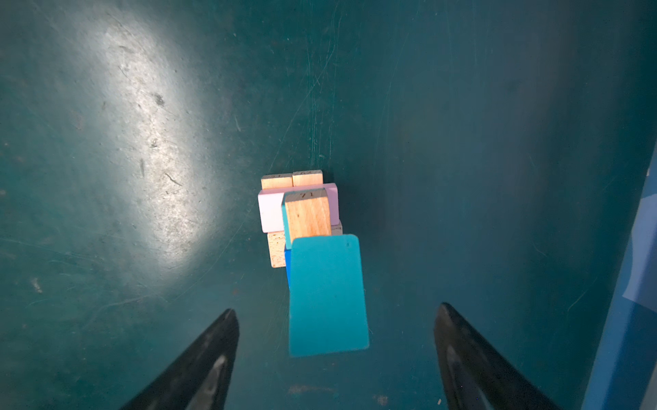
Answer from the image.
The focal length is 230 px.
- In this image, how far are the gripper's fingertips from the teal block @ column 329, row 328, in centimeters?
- Approximately 1.0 cm
